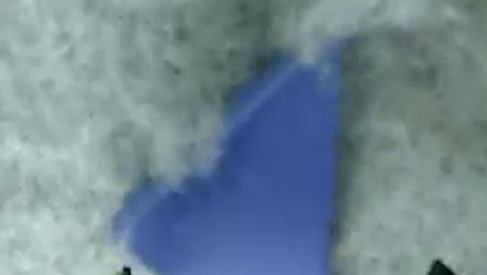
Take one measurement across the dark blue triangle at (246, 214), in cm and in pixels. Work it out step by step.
Physical size ~ 3.3 cm
Edges: (123, 205), (335, 221)
Size in the image = sqrt((335 - 123)**2 + (221 - 205)**2) = 213 px
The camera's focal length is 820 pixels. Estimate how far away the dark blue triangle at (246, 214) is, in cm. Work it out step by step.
Distance = focal length * physical size / size in the image = 820 * 3.3 / 213 = 12.7 cm
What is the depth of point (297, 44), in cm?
11.8
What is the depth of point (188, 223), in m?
0.128
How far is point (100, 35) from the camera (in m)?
0.117
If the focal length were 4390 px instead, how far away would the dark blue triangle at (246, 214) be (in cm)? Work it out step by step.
Distance = focal length * physical size / size in the image = 4390 * 3.3 / 213 = 68.0 cm
